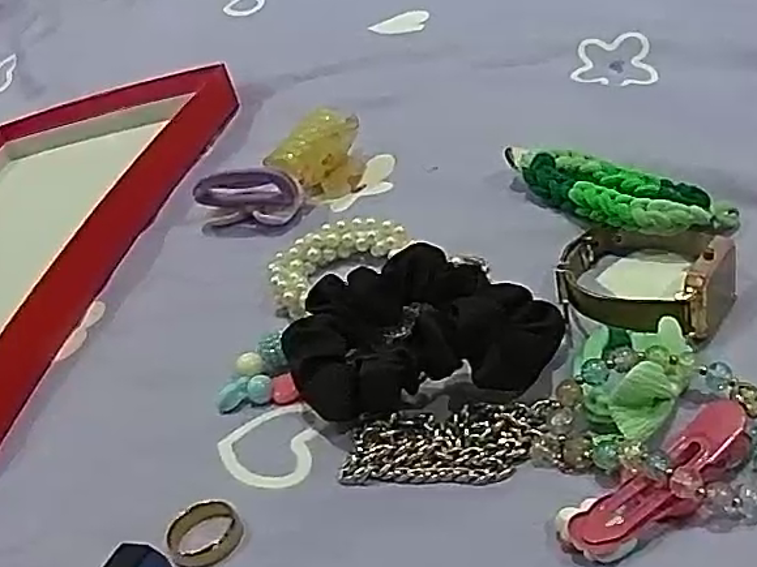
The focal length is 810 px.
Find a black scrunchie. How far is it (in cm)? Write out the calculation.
Position in the image: (394, 326)
Edges: (283, 351), (546, 302)
Size in pixels = √((546 - 283)² + (351 - 302)²) = 268 px
Physical size ≈ 8.6 cm
Depth = focal length × physical size / size in pixels = 810 × 8.6 / 268 = 26.0 cm
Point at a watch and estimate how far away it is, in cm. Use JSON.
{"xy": [700, 309], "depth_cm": 24.2}
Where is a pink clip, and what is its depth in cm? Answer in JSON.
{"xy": [604, 527], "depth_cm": 19.3}
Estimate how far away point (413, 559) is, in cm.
20.4
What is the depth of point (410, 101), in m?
0.39
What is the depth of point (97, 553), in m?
0.22
